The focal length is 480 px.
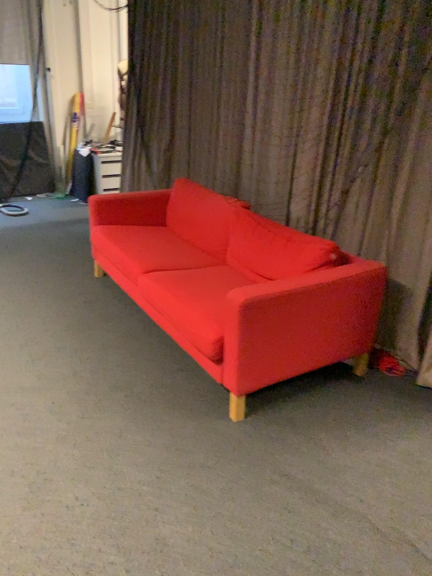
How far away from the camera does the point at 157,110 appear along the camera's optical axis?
4512 mm

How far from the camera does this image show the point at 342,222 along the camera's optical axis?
281cm

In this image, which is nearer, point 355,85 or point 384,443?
point 384,443

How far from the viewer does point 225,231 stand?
312 centimetres

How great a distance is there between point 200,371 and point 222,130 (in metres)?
2.10

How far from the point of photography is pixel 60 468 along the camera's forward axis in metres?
1.93

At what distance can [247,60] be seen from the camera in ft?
11.3

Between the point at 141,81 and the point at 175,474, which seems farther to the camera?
the point at 141,81

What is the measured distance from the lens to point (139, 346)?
282 centimetres

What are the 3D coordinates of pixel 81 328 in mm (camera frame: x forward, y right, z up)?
(2992, -838, -292)

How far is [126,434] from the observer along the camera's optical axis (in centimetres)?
212

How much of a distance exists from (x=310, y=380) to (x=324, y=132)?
1.43 meters

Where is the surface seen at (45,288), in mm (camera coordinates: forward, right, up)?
(3555, -1262, -47)

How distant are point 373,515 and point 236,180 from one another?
8.82 feet

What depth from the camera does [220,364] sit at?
221 centimetres

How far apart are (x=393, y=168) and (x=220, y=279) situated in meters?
1.09

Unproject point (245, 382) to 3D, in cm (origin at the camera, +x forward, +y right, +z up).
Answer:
(215, 14, -45)

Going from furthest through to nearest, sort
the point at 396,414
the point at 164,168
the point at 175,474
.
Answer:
1. the point at 164,168
2. the point at 396,414
3. the point at 175,474

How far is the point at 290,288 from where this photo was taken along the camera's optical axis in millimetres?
2076

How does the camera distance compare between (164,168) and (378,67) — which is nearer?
(378,67)

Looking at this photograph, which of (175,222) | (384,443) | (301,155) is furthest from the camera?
(175,222)

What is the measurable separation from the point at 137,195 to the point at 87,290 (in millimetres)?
823

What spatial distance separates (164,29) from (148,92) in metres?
0.57
